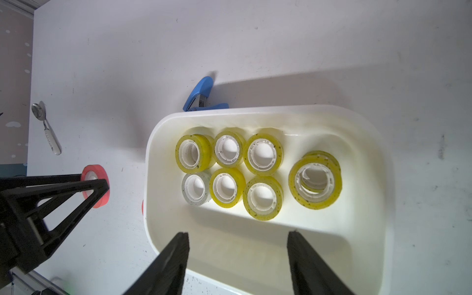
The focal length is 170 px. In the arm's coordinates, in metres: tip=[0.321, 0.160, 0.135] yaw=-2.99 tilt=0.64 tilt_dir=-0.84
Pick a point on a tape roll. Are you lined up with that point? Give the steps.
Tape roll: pixel (263, 195)
Where the gripper would land if lowered straight down: (272, 197)
Offset right in the picture ≈ -0.014 m
Offset up in the picture ≈ -0.002 m
Picture right, in the arm's axes = (cos(yaw), sin(yaw)) = (cos(-2.99), sin(-2.99)) = (-0.989, -0.151)
Picture up, in the arm's axes = (-sin(yaw), cos(yaw)) = (0.151, -0.989)
Move = offset right · picture right + offset up · picture up = -0.014 · (-0.989, -0.151) + (-0.002) · (0.151, -0.989) = (0.014, 0.004) m
New position = tip + move = (0.321, 0.160) + (0.014, 0.004) = (0.335, 0.164) m
Length of the move = √(0.014² + 0.004²) = 0.015 m
Lined up (within 0.02 m)? 0.015 < 0.02, so yes
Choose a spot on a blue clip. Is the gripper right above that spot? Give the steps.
Blue clip: pixel (195, 101)
Where the gripper would land if lowered straight down: (272, 197)
Offset right in the picture ≈ -0.108 m
Offset up in the picture ≈ 0.119 m
Picture right, in the arm's axes = (cos(yaw), sin(yaw)) = (cos(-2.99), sin(-2.99)) = (-0.989, -0.151)
Picture up, in the arm's axes = (-sin(yaw), cos(yaw)) = (0.151, -0.989)
Move = offset right · picture right + offset up · picture up = -0.108 · (-0.989, -0.151) + 0.119 · (0.151, -0.989) = (0.125, -0.101) m
New position = tip + move = (0.321, 0.160) + (0.125, -0.101) = (0.446, 0.059) m
Length of the move = √(0.125² + (-0.101)²) = 0.161 m
Lined up (within 0.02 m)? 0.161 ≥ 0.02, so no
